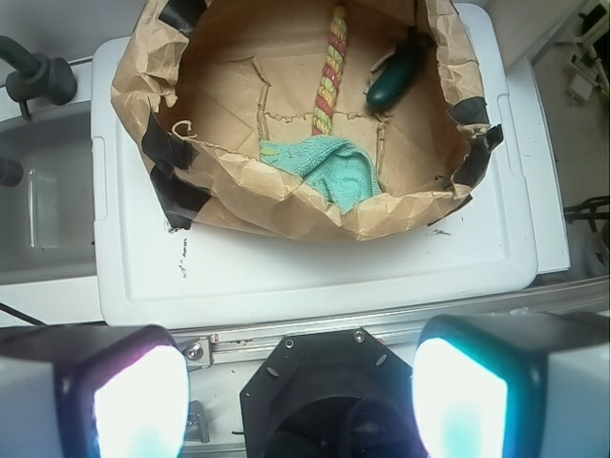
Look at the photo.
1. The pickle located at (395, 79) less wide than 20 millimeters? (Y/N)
N.
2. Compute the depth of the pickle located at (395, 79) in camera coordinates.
27.6 centimeters.
